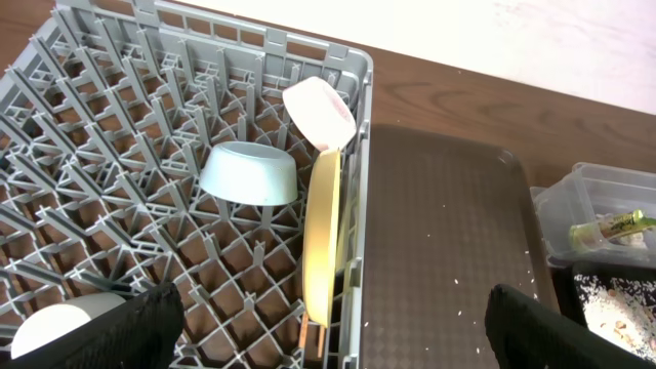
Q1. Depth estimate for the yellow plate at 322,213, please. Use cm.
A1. 27.7 cm

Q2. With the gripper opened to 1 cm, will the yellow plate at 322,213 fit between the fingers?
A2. nope

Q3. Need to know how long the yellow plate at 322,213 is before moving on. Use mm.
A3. 152 mm

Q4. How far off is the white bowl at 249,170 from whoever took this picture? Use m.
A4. 0.355 m

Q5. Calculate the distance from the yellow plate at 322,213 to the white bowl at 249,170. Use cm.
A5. 11.8 cm

